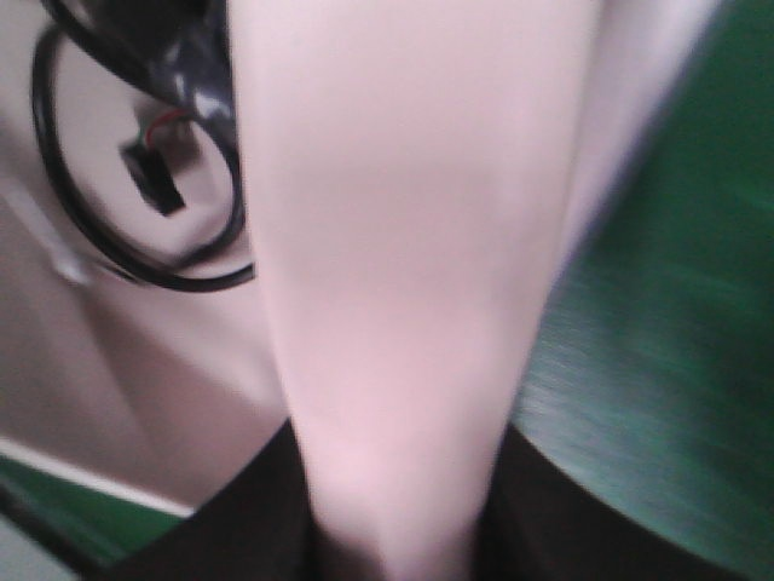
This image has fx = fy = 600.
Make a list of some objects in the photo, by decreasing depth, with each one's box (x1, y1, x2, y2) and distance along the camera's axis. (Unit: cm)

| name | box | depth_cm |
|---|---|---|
| black cable | [31, 25, 254, 293] | 18.3 |
| black cable | [41, 0, 154, 94] | 16.2 |

